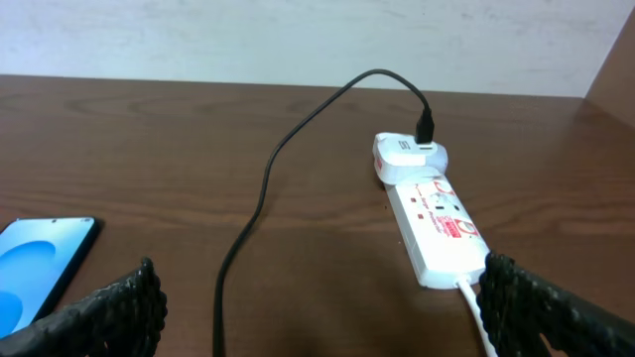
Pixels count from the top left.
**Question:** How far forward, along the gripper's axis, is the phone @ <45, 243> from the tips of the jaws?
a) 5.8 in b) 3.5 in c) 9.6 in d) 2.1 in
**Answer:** a

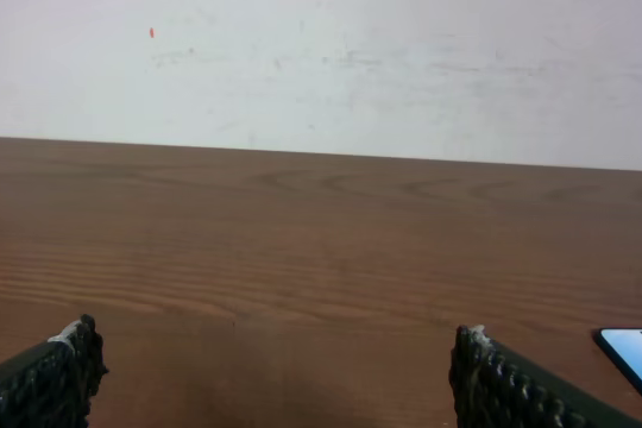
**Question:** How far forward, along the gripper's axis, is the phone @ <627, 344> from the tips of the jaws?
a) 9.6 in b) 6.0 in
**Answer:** b

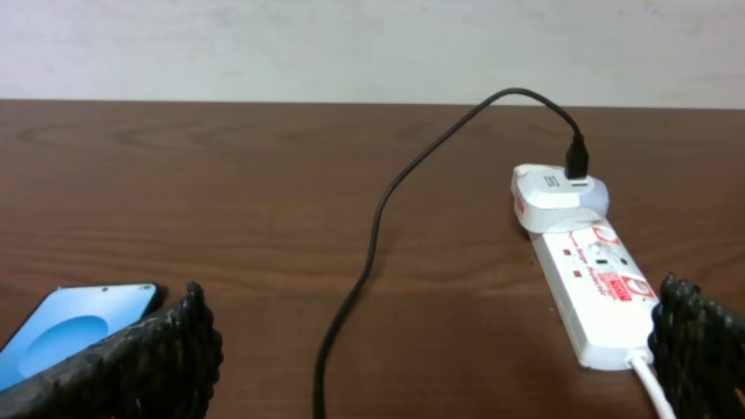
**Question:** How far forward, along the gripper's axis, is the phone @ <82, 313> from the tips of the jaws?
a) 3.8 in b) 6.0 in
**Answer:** b

